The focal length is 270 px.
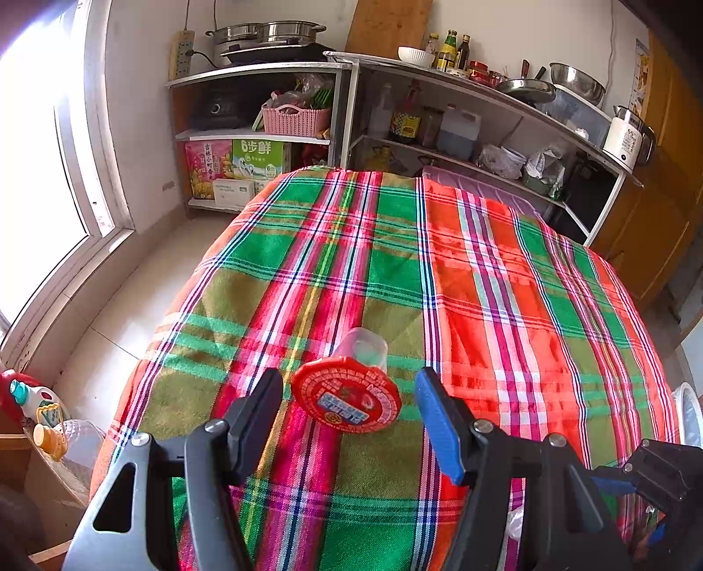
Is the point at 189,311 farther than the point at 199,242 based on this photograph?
No

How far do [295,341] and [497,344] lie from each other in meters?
0.14

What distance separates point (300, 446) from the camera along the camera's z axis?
4.49 inches

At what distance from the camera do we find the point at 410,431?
0.13 meters

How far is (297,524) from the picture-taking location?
0.09 metres

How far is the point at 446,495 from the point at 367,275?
0.16m

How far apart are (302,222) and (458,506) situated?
0.808 feet

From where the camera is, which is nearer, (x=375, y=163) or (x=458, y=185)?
(x=458, y=185)

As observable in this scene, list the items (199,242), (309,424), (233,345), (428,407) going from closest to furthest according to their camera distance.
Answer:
(428,407)
(309,424)
(233,345)
(199,242)

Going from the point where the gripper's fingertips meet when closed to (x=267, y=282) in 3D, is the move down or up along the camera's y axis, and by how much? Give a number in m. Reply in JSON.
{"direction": "up", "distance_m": 0.049}

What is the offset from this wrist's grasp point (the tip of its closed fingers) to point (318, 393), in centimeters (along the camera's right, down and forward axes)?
(-1.2, 0.4, -2.0)

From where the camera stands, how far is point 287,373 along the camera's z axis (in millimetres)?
138

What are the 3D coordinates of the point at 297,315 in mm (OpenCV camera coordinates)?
(-31, 8, 167)

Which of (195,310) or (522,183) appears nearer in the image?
(195,310)

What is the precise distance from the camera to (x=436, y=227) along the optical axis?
0.27m

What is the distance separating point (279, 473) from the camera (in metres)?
0.10

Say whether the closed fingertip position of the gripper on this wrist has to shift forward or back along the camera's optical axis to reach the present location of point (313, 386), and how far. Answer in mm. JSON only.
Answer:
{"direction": "back", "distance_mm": 22}

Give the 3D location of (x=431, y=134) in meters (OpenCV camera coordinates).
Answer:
(0.346, -0.690, 0.921)

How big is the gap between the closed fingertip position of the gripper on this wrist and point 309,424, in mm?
32

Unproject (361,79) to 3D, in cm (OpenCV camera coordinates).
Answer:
(4.5, -73.6, 66.8)

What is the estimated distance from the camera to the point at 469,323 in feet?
0.60

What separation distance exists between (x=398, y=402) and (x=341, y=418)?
0.097ft

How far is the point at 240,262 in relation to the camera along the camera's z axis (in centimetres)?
19.3

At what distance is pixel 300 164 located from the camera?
3.124ft

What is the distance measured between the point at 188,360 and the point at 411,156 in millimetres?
1172

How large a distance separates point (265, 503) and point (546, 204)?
149.7cm

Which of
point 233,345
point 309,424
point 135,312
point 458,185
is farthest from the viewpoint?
point 458,185
